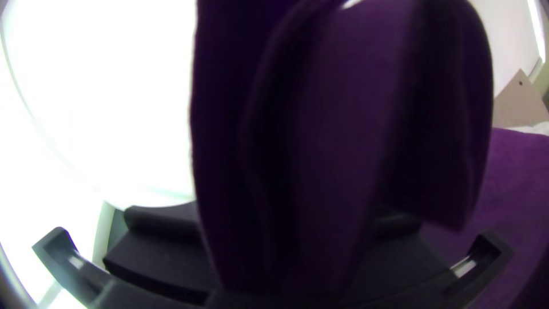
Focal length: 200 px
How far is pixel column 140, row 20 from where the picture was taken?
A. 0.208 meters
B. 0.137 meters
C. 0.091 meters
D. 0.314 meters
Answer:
D
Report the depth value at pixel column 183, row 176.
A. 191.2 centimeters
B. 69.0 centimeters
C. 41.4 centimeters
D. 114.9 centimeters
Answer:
B
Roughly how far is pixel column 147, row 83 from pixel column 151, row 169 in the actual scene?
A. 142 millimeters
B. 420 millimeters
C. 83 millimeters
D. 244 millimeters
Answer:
B
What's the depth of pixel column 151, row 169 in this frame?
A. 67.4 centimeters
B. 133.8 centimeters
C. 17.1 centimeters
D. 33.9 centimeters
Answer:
A
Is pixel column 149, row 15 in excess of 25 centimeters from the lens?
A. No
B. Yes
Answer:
B
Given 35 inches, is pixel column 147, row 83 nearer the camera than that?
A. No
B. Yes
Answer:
B
